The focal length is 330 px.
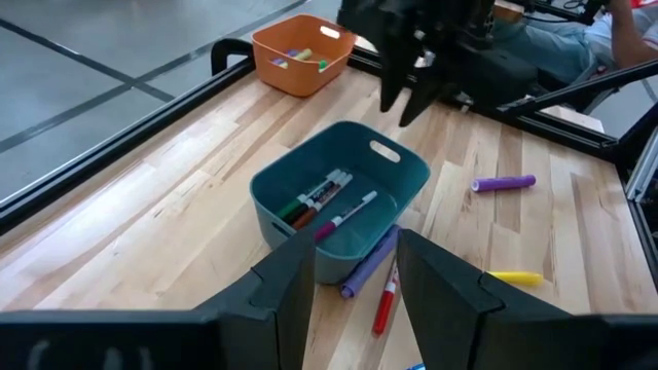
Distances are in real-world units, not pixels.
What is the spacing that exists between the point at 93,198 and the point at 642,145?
88.4 cm

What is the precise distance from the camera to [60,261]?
337mm

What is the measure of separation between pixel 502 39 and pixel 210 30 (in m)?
2.252

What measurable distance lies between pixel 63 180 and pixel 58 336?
459 mm

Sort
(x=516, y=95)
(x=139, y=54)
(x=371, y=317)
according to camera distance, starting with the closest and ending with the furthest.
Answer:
1. (x=516, y=95)
2. (x=371, y=317)
3. (x=139, y=54)

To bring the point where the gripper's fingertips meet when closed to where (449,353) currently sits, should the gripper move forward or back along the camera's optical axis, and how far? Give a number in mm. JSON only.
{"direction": "back", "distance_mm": 38}

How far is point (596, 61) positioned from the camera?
5.200ft

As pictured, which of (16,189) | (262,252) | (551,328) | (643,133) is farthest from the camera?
(16,189)

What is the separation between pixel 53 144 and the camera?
1607mm

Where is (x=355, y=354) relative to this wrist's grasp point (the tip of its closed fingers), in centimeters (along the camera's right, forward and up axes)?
(1.3, 21.5, -14.4)

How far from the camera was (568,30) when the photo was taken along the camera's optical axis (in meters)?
1.681

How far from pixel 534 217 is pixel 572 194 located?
120 mm

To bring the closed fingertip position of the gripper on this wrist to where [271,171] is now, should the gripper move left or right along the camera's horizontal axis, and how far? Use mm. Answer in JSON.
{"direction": "left", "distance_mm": 77}

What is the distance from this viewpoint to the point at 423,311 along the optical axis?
8.5 cm

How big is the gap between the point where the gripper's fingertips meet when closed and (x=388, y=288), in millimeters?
280

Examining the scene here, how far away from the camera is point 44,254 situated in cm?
34.0

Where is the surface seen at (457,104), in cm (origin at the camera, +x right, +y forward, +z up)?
(26.9, 70.8, 17.8)

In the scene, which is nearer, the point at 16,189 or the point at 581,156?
the point at 581,156

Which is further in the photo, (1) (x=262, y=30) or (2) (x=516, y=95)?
(1) (x=262, y=30)

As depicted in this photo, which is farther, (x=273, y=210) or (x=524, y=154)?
(x=524, y=154)

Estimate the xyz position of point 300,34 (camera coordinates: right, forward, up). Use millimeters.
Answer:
(-67, 730, 338)

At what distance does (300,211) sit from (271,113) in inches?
9.18

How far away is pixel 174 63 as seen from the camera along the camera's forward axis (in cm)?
233.6

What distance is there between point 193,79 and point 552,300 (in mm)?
2331

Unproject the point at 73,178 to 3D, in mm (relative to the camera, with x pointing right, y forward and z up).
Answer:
(-313, 400, 11)

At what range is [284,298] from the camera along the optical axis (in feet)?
0.203

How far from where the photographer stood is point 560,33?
170.6 centimetres
